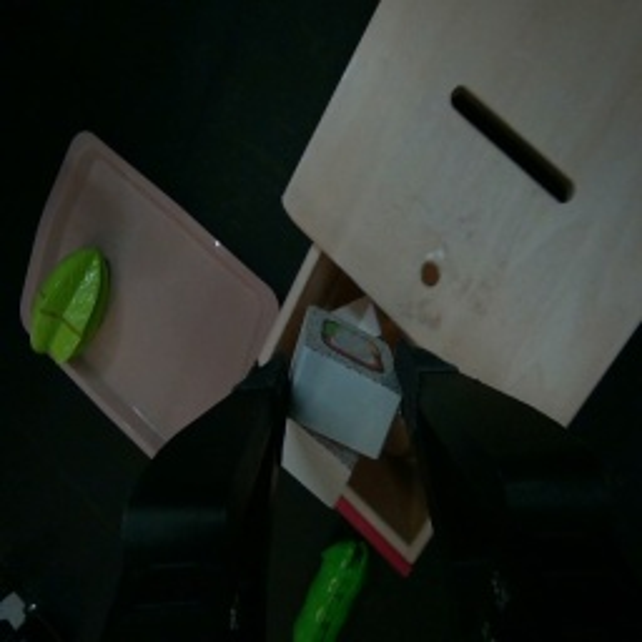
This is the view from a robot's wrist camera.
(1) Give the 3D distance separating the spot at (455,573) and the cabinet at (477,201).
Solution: 12.0 cm.
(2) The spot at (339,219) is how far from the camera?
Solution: 19.0 cm.
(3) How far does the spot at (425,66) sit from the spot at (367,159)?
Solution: 3.9 cm.
